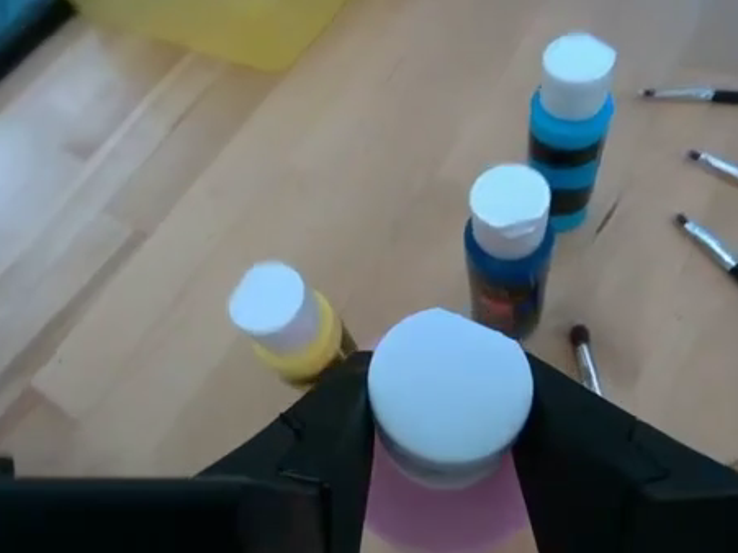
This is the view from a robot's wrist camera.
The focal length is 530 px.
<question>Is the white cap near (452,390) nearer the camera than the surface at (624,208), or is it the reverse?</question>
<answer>white cap near (452,390)</answer>
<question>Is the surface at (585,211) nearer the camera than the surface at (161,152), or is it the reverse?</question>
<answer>surface at (585,211)</answer>
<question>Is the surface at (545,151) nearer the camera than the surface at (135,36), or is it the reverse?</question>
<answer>surface at (545,151)</answer>
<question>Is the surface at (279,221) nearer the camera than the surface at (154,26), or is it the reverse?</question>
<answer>surface at (279,221)</answer>
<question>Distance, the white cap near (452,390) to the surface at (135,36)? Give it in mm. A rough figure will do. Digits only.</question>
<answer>462</answer>
